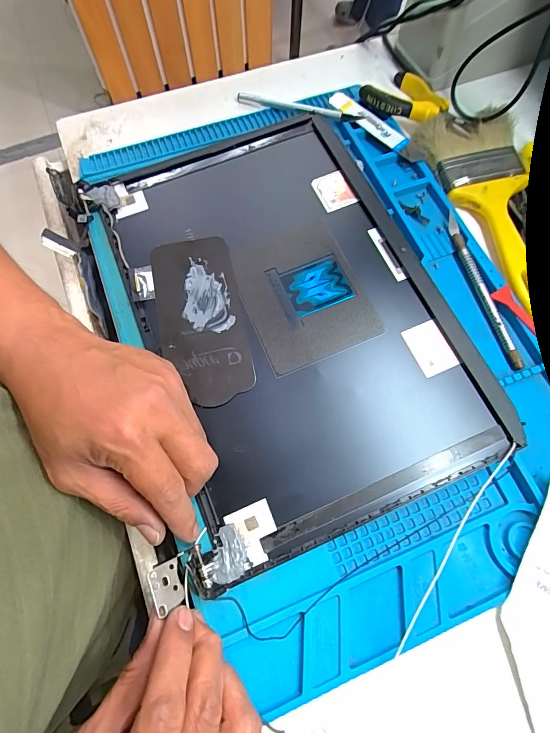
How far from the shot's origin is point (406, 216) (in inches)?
13.73

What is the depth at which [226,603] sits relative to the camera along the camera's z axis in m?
0.24

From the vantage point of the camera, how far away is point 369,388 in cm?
28.7

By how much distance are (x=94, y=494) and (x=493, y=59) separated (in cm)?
55.5

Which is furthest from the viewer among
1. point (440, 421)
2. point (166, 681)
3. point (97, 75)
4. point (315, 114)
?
point (97, 75)

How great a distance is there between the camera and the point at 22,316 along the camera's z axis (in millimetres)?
235

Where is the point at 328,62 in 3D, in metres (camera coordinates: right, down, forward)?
(0.061, -0.347, 0.425)

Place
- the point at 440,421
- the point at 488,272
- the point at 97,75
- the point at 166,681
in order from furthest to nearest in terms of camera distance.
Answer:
1. the point at 97,75
2. the point at 488,272
3. the point at 440,421
4. the point at 166,681

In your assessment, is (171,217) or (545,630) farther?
(171,217)

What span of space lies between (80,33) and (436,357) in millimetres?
2036

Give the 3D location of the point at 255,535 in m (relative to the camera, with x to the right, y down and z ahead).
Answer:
(-0.014, 0.117, 0.256)

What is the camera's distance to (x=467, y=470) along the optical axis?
0.27m

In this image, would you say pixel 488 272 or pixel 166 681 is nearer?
pixel 166 681

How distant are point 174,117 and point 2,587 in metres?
0.43

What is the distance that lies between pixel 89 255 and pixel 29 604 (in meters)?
0.32

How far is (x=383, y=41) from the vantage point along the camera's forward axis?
17.09 inches

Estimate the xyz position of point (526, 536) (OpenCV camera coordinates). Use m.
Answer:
(0.174, 0.118, 0.258)

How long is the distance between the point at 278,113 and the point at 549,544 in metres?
0.44

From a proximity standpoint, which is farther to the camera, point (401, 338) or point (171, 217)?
point (171, 217)

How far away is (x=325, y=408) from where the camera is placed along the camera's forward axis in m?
0.28

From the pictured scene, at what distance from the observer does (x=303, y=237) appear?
13.02 inches

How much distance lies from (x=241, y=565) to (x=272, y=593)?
0.03 meters

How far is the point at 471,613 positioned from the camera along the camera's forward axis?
0.24 meters
